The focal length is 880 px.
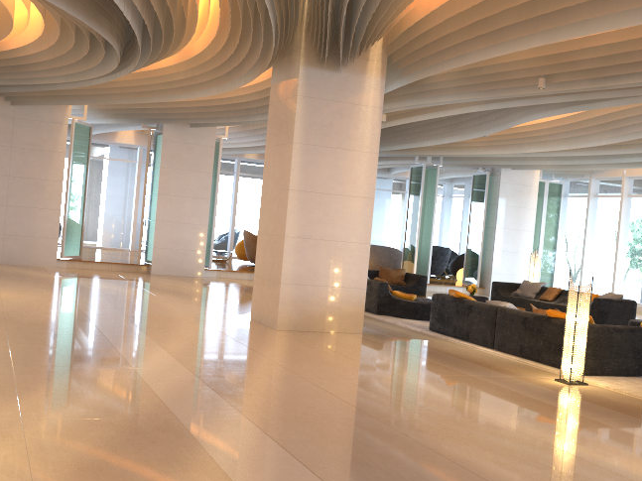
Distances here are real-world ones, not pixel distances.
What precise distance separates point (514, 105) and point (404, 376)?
19.7ft

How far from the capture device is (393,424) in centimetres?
643

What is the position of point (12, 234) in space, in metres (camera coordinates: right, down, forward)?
(-6.85, -0.13, 19.85)

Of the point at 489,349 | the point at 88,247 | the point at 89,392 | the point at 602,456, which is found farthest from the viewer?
the point at 88,247

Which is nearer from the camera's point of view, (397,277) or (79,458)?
(79,458)

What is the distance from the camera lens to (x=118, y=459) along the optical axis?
195 inches

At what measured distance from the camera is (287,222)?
11692 mm

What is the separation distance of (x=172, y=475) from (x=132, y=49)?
31.0 ft

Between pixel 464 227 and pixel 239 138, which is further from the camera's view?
pixel 464 227

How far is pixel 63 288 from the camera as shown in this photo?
1519 centimetres

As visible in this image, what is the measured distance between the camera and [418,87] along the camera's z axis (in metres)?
13.7

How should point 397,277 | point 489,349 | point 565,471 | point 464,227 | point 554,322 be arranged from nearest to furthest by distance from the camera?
point 565,471
point 554,322
point 489,349
point 397,277
point 464,227

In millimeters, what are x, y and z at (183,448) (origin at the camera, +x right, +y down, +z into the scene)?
(-824, 1247, 5289)

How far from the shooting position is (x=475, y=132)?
1758cm

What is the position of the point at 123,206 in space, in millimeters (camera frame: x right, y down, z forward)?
(-6197, -1057, 27958)

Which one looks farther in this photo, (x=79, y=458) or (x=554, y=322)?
(x=554, y=322)

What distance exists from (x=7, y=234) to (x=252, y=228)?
10726 mm

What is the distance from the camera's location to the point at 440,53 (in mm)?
10884

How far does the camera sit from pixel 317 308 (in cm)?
1189

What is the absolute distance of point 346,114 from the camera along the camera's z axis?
470 inches

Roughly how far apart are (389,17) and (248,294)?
853cm

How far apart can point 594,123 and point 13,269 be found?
12.0 meters

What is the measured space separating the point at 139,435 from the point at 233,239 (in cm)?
2361
